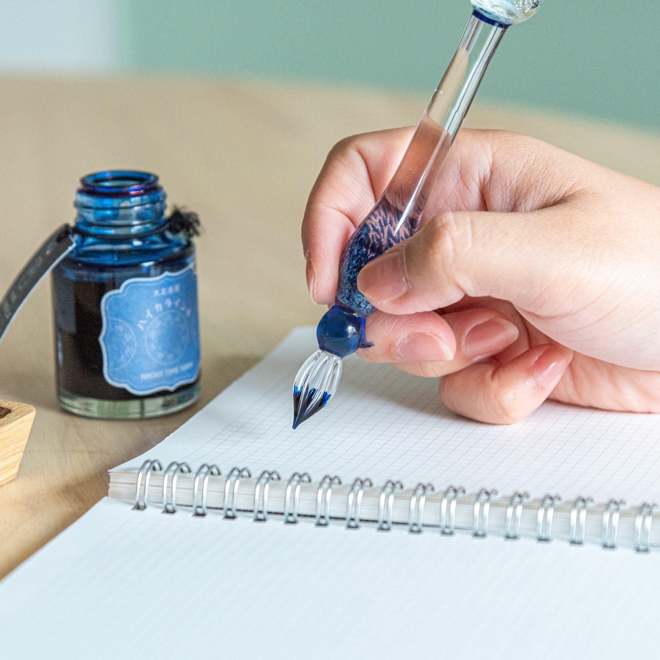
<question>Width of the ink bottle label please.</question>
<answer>2.7cm.</answer>
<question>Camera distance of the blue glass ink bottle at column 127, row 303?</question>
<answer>35.5cm.</answer>
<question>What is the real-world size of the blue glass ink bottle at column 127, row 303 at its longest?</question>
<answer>6.6cm.</answer>
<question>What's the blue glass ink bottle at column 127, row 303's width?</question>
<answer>3.8cm.</answer>
